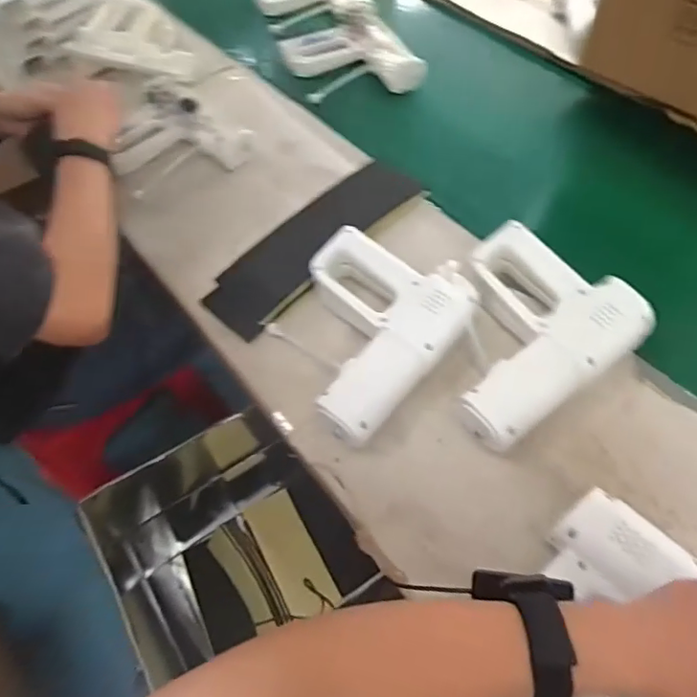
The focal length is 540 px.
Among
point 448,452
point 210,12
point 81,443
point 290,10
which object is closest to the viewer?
point 448,452

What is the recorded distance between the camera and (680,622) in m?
0.332

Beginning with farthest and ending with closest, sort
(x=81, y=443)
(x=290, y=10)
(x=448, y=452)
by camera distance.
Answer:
(x=290, y=10) > (x=81, y=443) > (x=448, y=452)

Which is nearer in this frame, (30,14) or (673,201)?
(673,201)

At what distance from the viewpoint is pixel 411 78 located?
2.801ft

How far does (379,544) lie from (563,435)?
0.683ft

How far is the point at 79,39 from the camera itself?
0.966 metres

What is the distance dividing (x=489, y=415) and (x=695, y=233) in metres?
0.497

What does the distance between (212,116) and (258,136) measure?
84 millimetres

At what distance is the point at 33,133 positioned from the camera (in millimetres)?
836

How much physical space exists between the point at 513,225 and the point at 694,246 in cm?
34.0

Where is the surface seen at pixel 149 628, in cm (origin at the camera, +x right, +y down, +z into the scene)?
(-38.8, 54.8, 104.9)

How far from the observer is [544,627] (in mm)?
312

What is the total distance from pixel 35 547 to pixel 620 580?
3.411 feet

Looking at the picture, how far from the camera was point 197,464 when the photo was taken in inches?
43.57

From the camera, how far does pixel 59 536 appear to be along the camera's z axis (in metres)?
1.032

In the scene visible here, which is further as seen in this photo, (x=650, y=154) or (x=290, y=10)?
(x=290, y=10)

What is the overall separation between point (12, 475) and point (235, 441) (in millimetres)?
401

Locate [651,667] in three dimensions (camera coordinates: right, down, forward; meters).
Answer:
(0.179, 0.188, 0.316)

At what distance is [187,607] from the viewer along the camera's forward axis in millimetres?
1159

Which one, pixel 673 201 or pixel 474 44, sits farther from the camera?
pixel 474 44

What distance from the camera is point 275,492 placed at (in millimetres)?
1249

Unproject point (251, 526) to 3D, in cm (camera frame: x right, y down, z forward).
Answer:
(-21.3, 38.9, 117.3)
